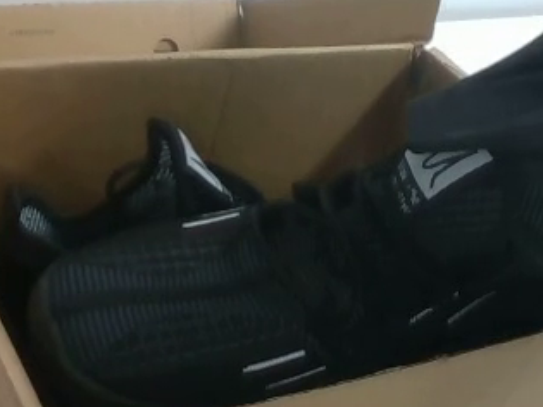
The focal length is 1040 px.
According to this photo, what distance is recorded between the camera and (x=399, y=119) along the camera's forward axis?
2.033ft

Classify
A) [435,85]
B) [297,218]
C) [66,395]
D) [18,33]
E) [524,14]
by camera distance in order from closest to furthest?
[66,395]
[297,218]
[435,85]
[18,33]
[524,14]

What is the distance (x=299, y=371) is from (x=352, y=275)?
0.050 metres

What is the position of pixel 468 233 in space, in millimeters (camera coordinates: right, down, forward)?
(82, 13, 438)

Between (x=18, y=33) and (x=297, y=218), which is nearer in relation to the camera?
(x=297, y=218)

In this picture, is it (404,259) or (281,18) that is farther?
(281,18)

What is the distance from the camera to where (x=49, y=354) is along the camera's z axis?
40.9 centimetres

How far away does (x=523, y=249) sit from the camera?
0.435 m

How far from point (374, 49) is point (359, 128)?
52 millimetres

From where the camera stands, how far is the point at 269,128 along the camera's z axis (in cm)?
57.5

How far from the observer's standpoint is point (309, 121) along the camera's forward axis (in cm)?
58.6

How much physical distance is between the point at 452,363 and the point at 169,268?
0.412 ft

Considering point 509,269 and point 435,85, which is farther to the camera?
point 435,85

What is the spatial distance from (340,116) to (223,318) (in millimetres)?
203

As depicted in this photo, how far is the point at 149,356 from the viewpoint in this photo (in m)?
0.408

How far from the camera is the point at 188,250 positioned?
45.2 centimetres

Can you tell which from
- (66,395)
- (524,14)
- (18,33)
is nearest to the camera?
(66,395)

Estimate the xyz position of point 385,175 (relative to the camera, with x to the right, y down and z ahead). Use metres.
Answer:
(0.050, -0.012, 0.460)

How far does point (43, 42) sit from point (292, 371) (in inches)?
13.86

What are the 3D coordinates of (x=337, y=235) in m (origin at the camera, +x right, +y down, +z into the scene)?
(0.029, 0.014, 0.462)

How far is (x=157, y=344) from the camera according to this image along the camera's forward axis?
0.411 meters

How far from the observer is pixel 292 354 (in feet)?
1.416

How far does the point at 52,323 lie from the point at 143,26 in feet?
1.166
